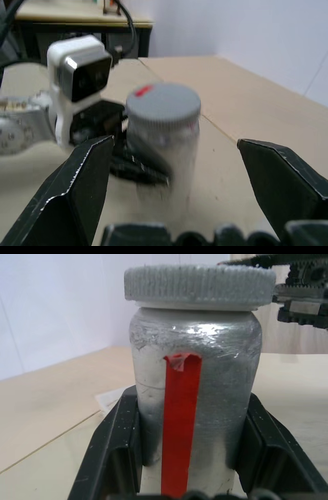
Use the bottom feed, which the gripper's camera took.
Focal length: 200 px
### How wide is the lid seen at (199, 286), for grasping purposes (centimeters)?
1.1 centimeters

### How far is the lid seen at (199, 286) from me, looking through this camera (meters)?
0.053 meters

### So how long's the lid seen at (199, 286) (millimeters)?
45 millimeters

